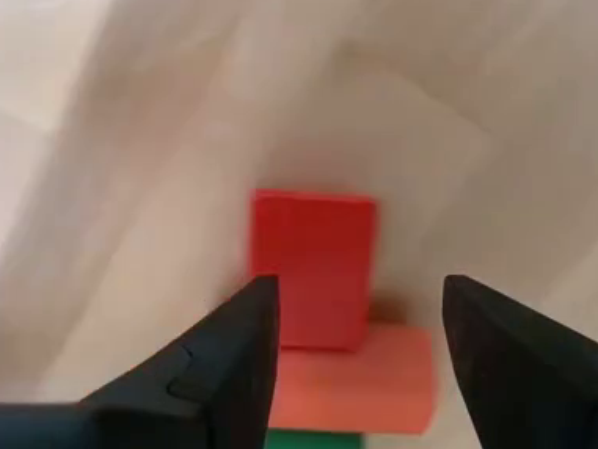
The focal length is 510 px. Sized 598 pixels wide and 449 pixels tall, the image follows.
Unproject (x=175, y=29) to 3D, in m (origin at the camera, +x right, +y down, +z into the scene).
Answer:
(-0.026, -0.042, 0.107)

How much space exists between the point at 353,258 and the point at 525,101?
2.13 inches

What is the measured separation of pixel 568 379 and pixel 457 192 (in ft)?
0.24

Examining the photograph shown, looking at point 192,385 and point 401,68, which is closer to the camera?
point 192,385

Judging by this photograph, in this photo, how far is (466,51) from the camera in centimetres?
11.1

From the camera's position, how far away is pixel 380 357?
0.13 metres

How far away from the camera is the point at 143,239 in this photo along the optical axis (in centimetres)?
13.3

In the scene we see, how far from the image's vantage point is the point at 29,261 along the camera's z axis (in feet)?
0.44

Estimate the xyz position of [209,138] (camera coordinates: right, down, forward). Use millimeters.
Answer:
(-21, -20, 120)

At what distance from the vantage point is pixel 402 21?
0.352 ft

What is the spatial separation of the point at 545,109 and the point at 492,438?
7.6cm

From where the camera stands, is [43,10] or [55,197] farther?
[55,197]

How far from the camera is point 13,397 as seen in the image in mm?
160

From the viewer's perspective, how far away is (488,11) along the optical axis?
107 mm

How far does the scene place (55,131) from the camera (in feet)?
0.39

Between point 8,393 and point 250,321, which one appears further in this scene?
point 8,393

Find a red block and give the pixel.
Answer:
(314, 261)

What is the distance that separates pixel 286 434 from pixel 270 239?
0.05 metres
